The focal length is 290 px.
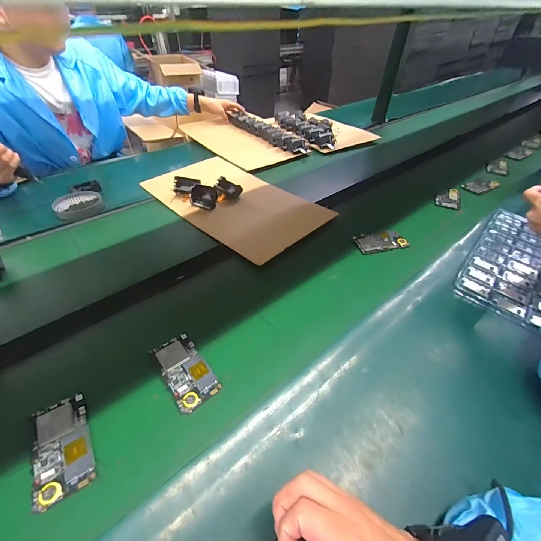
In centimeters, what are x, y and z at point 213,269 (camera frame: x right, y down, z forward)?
(-12.9, -0.2, 65.8)

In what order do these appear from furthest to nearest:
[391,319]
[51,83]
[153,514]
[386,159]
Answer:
1. [386,159]
2. [51,83]
3. [391,319]
4. [153,514]

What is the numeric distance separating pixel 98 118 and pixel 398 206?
107.9cm

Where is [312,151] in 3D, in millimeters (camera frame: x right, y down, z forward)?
(159, -447, 1104)

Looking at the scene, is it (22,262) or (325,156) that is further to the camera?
(325,156)

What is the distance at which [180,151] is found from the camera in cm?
117.7

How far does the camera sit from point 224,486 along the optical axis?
33.7 centimetres

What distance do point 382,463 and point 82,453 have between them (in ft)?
1.23

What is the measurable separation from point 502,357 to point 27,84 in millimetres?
1293

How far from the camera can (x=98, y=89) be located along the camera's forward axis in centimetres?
97.6

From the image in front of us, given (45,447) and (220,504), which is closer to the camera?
(220,504)

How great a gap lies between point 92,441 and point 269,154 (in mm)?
986

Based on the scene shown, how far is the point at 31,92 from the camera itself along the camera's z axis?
0.83 metres

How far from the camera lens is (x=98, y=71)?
0.95m

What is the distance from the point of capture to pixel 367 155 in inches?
42.84

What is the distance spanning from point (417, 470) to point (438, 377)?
0.15 m

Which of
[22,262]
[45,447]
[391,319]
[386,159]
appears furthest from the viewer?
[386,159]

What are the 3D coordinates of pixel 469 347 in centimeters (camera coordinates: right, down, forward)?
(34.4, 13.4, 50.0)

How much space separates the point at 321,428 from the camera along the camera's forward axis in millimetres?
388

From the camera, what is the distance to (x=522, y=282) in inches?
23.80

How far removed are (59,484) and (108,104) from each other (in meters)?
1.11

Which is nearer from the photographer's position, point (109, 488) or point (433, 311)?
point (109, 488)

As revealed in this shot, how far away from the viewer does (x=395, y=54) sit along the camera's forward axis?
120.5 centimetres
